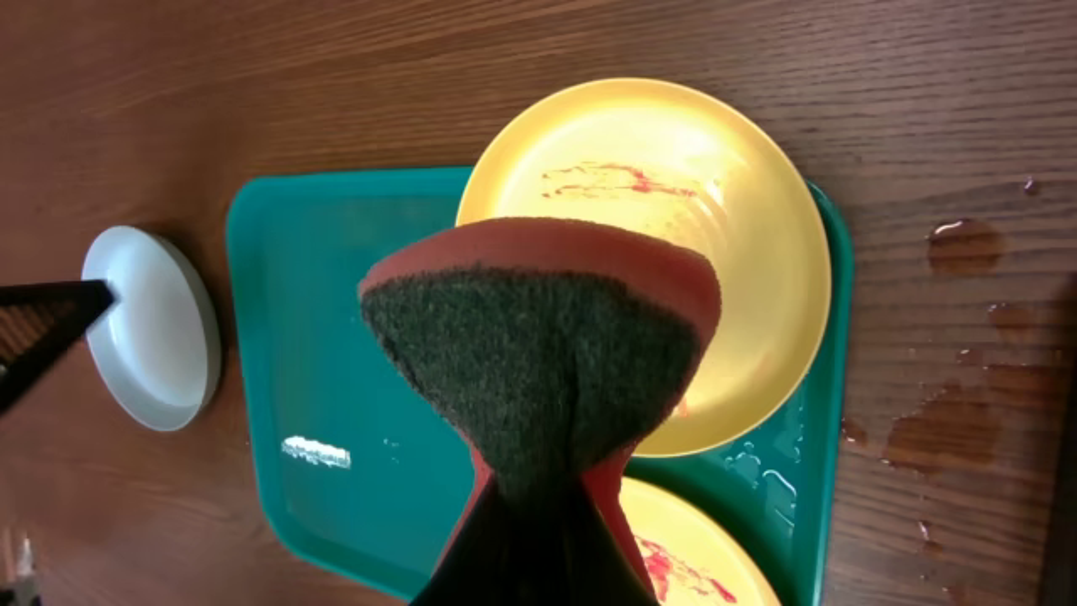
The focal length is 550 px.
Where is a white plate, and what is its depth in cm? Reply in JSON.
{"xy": [155, 337], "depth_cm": 50.1}
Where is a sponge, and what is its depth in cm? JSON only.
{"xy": [541, 318], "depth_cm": 7.8}
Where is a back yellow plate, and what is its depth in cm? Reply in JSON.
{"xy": [630, 154], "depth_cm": 26.0}
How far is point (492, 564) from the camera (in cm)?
6.4
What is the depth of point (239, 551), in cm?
50.7
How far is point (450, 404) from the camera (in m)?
0.084
